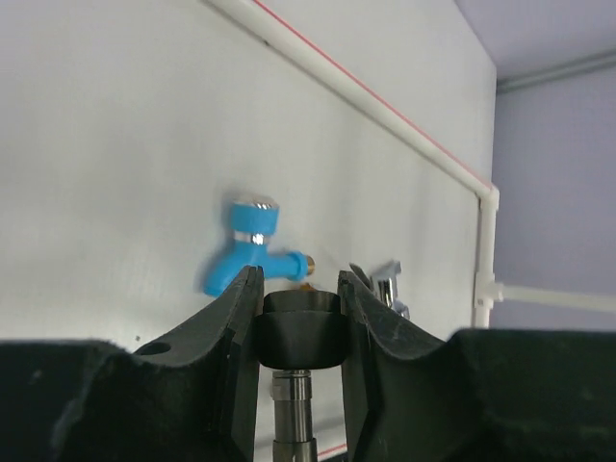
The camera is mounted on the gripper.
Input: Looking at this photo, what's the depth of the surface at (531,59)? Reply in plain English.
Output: In this image, the depth of the surface at (531,59) is roughly 31.3 inches.
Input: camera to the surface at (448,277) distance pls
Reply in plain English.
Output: The distance from the camera to the surface at (448,277) is 24.8 inches.
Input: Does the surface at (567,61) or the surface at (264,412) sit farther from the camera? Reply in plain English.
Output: Between the surface at (567,61) and the surface at (264,412), the greater distance from the camera belongs to the surface at (567,61).
